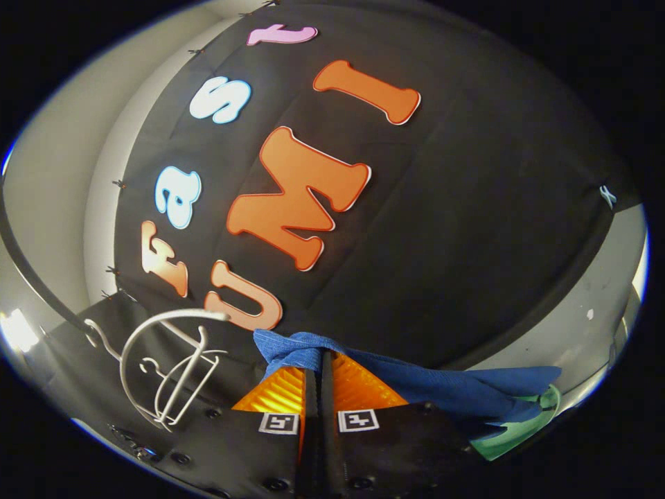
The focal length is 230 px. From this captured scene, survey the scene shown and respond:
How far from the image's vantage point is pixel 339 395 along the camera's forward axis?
86 mm

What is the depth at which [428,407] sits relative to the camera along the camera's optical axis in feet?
0.206

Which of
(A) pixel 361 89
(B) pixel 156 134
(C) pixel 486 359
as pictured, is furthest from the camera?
(C) pixel 486 359

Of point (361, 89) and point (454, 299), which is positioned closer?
point (361, 89)

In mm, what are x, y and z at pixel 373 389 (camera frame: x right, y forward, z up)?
(22, 89, -79)

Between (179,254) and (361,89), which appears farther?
(179,254)

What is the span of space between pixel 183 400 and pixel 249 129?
1.394 metres

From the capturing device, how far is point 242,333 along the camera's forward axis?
79.0 centimetres

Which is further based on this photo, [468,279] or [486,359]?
[486,359]

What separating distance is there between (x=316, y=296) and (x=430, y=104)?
2.588ft

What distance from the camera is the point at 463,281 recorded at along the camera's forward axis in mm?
686

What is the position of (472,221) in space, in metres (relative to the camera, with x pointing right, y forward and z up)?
(0.440, 0.593, 0.101)

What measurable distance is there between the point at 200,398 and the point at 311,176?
1.146 metres

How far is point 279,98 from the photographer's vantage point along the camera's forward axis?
20.50 inches

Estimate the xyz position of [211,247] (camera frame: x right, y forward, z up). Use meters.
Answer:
(-0.415, 0.686, 0.009)

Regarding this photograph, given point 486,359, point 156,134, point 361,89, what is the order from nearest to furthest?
1. point 361,89
2. point 156,134
3. point 486,359

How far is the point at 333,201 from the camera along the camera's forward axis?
1.976 feet

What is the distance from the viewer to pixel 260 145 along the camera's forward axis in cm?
57.5

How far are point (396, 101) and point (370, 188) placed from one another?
321 millimetres

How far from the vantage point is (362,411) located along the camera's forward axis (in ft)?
0.217

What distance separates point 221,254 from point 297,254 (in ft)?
0.892

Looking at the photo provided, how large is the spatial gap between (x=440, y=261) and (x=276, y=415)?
0.700m

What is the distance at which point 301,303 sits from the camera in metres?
0.730
